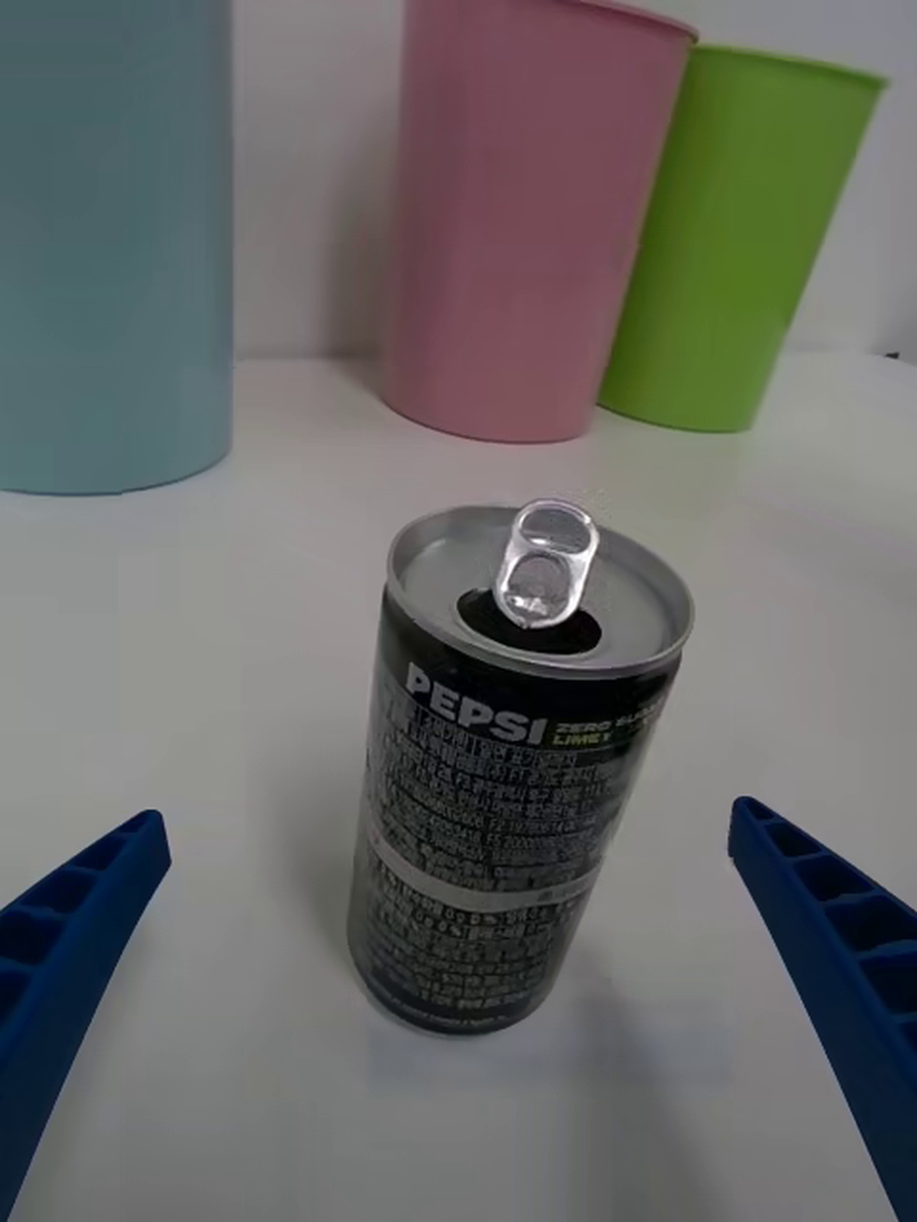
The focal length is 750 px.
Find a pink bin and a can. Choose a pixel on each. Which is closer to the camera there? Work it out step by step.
Pink bin: at (526, 172), depth ~ 38.6 cm
Can: at (514, 701), depth ~ 11.1 cm
Depths: 11.1 < 38.6
Answer: can
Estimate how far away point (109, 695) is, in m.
0.232
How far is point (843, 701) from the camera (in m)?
0.279
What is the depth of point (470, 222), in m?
0.404
